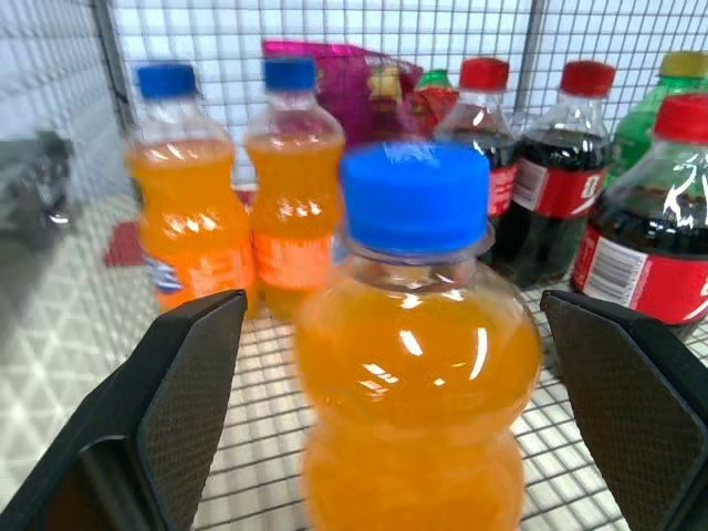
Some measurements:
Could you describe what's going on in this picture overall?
Two dark gripper fingers are positioned on either side of a bottle of orange drink with a blue cap. Behind it, inside a wire mesh enclosure, are more orange drinks, several dark sodas with red caps and labels, and a green bottle. A shiny purple packet also sits toward the back.
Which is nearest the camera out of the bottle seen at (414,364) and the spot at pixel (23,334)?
The bottle seen at (414,364) is closer to the camera.
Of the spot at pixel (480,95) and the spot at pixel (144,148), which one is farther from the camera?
The spot at pixel (480,95) is farther.
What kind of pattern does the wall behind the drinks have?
A wire grid of small squares
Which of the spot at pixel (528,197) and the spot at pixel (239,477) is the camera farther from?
The spot at pixel (528,197) lies farther out.
